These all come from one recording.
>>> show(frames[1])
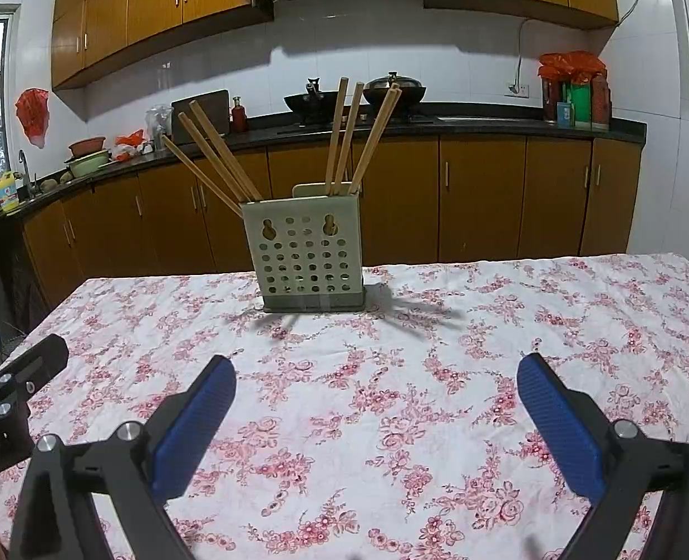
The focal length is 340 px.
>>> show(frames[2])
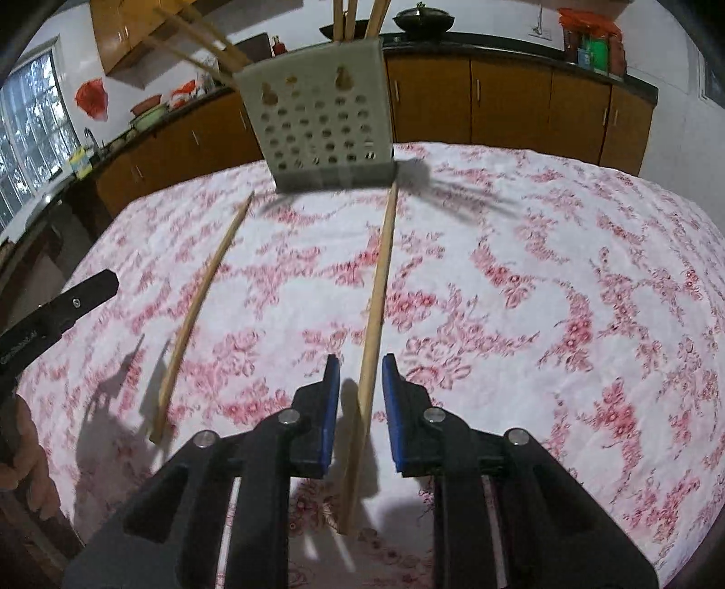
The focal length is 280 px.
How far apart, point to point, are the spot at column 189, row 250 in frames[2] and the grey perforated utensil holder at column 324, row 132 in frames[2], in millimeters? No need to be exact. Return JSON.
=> {"answer_mm": 179}
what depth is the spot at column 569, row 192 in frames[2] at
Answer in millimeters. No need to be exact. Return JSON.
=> {"answer_mm": 224}
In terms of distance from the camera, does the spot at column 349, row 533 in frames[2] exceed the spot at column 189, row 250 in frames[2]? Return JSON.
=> {"answer": false}
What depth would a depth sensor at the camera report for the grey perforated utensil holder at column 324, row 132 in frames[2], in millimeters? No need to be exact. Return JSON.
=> {"answer_mm": 221}
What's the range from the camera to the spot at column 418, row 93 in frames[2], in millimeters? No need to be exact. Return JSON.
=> {"answer_mm": 1024}
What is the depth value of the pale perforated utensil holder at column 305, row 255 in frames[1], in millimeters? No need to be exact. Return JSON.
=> {"answer_mm": 391}
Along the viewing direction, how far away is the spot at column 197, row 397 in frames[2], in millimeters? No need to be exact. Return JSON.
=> {"answer_mm": 143}
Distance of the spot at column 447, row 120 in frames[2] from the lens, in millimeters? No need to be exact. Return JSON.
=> {"answer_mm": 1107}
